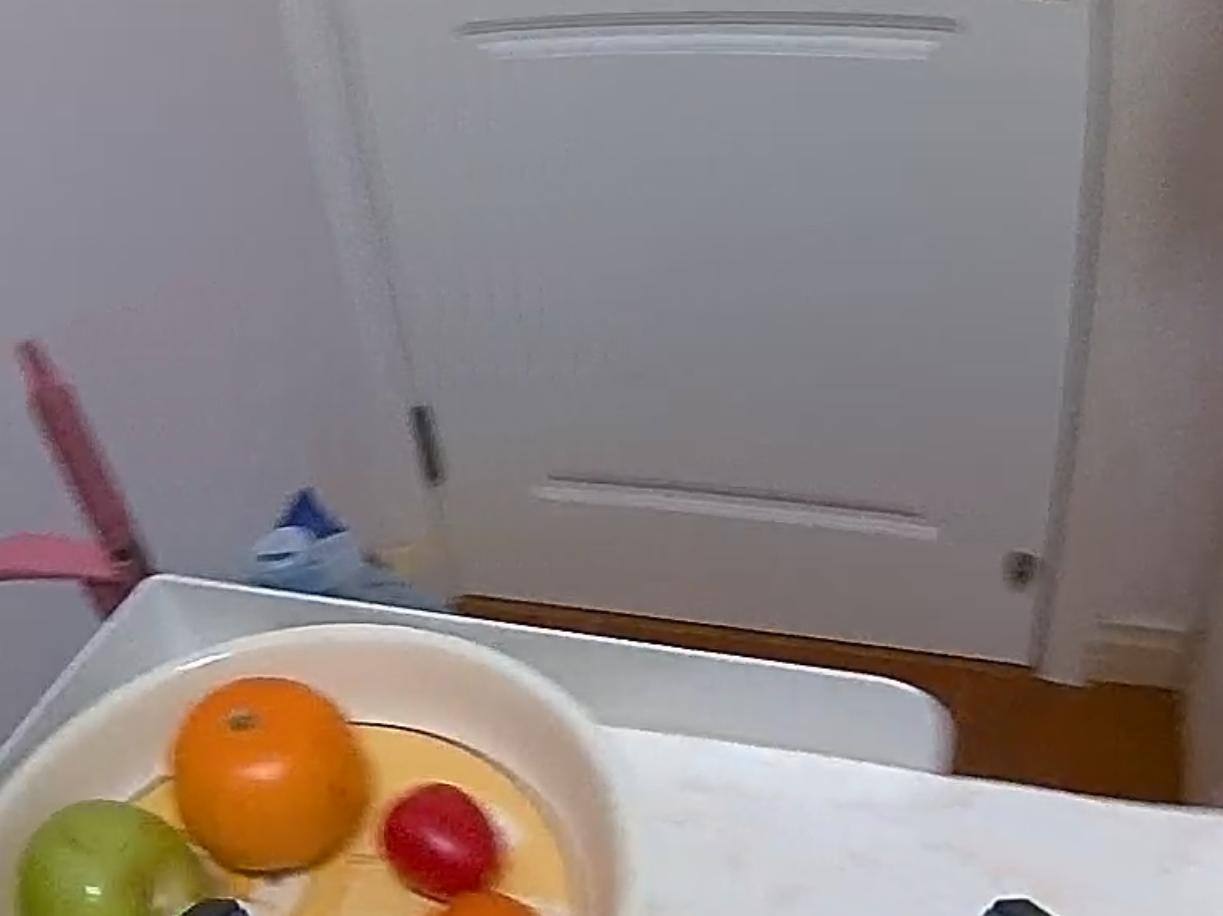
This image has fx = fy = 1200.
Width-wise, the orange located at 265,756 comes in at 5.5 cm.
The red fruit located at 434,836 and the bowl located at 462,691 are 6.1 cm apart.
